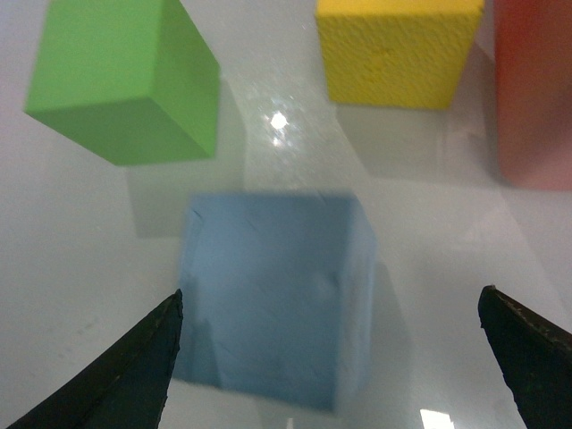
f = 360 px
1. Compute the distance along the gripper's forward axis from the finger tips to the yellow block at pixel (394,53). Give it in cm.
approx. 9 cm
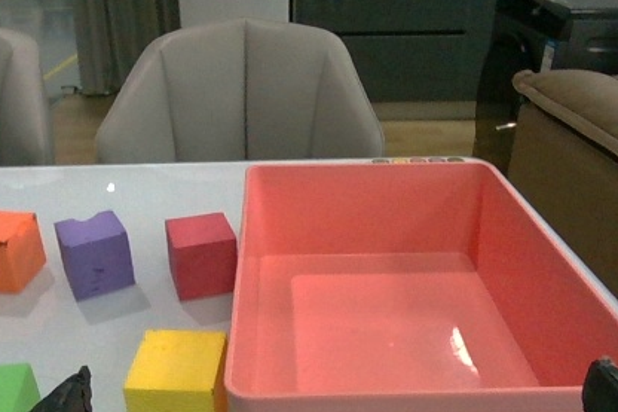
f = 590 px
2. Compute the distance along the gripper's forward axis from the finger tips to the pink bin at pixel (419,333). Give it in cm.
approx. 34 cm
